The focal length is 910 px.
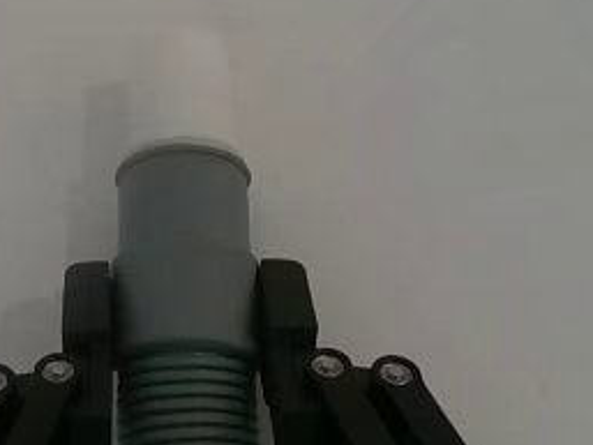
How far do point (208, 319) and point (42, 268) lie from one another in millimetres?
37

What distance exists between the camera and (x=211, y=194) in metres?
0.160

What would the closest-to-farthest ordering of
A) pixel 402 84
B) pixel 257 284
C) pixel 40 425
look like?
pixel 40 425
pixel 257 284
pixel 402 84

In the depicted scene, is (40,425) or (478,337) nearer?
(40,425)

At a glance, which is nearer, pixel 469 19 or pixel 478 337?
pixel 478 337

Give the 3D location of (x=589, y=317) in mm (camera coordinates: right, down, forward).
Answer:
(51, 17, 173)

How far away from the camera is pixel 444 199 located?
7.01 inches

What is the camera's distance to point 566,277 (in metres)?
0.175

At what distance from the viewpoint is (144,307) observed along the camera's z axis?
147 millimetres

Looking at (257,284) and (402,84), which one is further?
(402,84)

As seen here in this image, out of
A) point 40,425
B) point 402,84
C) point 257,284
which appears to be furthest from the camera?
point 402,84

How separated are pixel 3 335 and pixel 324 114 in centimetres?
7.5

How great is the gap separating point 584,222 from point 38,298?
0.338ft

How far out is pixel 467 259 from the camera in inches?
6.83

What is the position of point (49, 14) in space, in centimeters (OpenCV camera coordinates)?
(-5.1, -4.3, 18.3)

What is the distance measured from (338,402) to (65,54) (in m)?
0.091

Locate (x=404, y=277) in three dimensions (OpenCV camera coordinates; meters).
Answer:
(0.019, 0.010, 0.170)

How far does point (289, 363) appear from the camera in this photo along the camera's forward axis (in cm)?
14.5

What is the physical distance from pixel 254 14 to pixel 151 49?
2.7 cm

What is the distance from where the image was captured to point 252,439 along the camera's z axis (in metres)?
0.144

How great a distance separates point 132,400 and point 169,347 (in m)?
0.010

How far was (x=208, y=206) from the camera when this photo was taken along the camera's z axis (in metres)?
0.158

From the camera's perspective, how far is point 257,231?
17.0 cm
